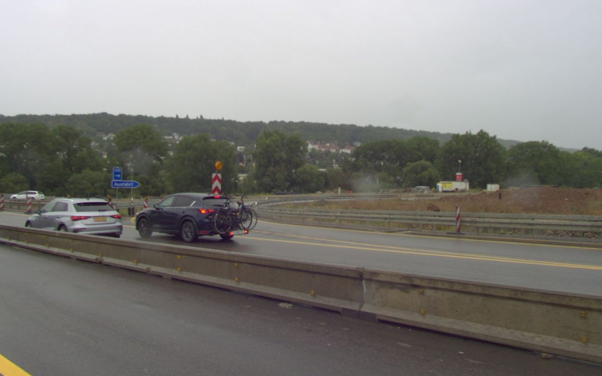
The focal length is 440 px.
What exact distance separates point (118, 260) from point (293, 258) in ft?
13.4

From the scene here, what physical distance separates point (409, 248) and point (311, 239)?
3652mm

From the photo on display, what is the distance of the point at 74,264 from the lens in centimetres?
1012

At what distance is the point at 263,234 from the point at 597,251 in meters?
9.37

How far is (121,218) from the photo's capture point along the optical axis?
1285 centimetres

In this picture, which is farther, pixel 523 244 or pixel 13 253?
pixel 523 244

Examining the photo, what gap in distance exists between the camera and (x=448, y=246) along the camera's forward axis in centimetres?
1361

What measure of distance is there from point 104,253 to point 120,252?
2.33ft

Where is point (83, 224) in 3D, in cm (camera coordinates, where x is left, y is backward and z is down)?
(620, -1218, 102)

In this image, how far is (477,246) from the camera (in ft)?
44.3

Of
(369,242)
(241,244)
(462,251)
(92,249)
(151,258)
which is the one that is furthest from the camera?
(369,242)

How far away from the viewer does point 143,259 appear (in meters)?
8.41

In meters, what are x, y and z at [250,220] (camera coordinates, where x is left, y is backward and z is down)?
(1.57, -13.49, 0.97)

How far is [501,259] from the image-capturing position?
35.0ft

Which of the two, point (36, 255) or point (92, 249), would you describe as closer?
point (92, 249)

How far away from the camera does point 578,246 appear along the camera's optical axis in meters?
13.7

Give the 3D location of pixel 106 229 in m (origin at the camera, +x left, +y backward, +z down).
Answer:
(5.64, -12.42, 1.17)

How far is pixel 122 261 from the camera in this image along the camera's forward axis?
881cm

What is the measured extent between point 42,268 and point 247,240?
707 cm

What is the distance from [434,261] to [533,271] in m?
2.04

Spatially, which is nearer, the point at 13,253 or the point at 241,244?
the point at 13,253

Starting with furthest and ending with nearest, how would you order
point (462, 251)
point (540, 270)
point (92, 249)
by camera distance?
point (462, 251), point (92, 249), point (540, 270)

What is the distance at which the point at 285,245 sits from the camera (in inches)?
550
